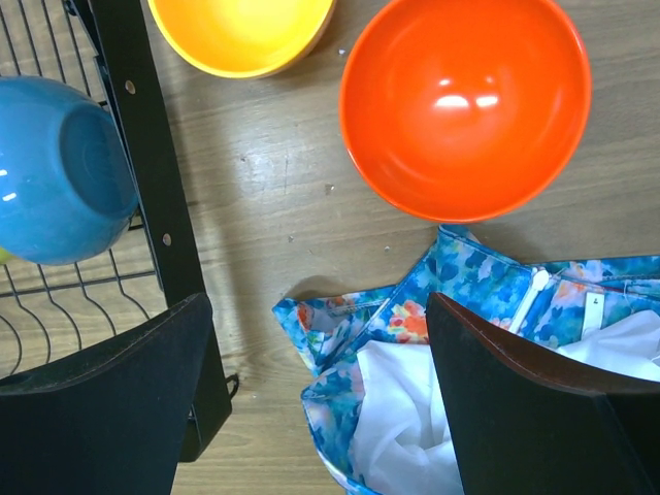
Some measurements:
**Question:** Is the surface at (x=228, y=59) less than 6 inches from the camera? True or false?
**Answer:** false

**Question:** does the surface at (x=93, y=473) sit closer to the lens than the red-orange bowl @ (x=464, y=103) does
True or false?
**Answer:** true

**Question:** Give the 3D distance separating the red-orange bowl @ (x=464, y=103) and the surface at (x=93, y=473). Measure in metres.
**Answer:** That's roughly 0.228 metres.

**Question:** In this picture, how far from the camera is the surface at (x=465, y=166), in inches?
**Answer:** Close to 9.0 inches.

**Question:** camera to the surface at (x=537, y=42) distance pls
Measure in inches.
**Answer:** Estimated at 7.6 inches.

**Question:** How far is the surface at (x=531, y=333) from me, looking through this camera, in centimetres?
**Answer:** It's roughly 23.7 centimetres from the lens.

